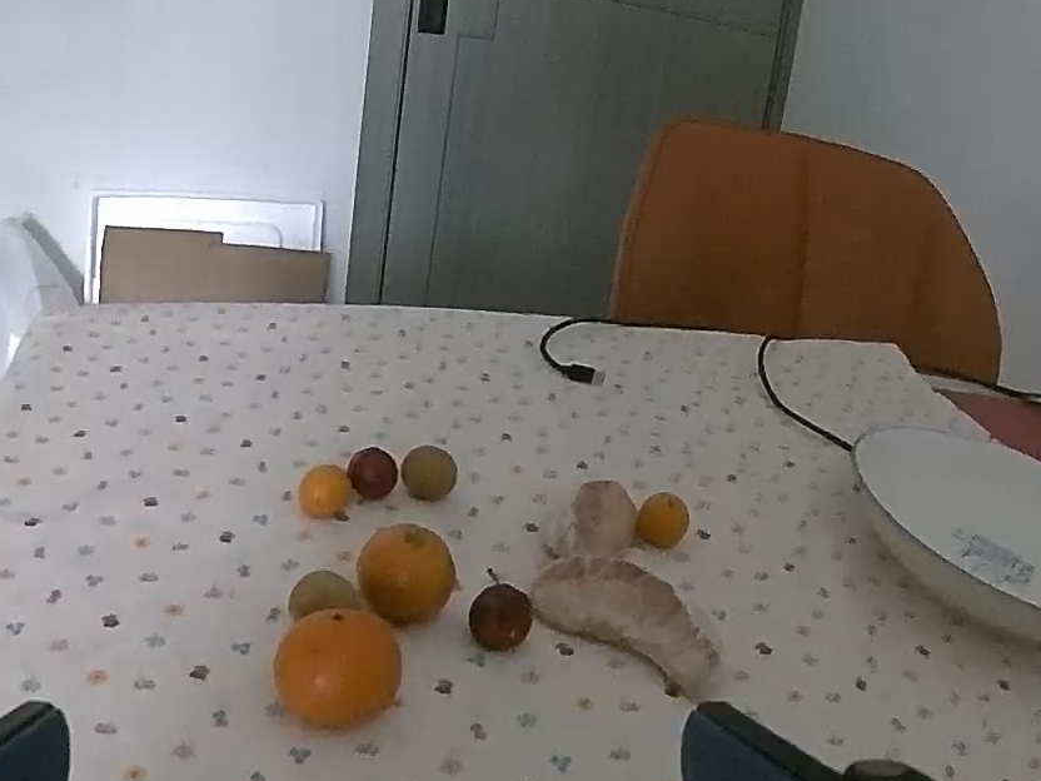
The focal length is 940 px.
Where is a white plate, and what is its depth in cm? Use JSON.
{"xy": [1019, 548], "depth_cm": 46.7}
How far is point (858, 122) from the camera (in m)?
1.53
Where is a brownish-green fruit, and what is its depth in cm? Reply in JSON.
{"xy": [428, 469], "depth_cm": 45.8}
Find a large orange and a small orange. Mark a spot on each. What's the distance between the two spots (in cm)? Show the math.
Large orange: pixel (407, 577), depth ≈ 36.5 cm
Small orange: pixel (338, 667), depth ≈ 31.2 cm
Difference across the image ≈ 3.6 cm
Depth difference = 36.5 - 31.2 = 5.3 cm
Straight-line distance = √(difference across the image² + depth difference²) = √(3.6² + 5.3²) = 6.4 cm
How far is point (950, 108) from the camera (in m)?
1.26
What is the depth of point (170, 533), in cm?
41.6
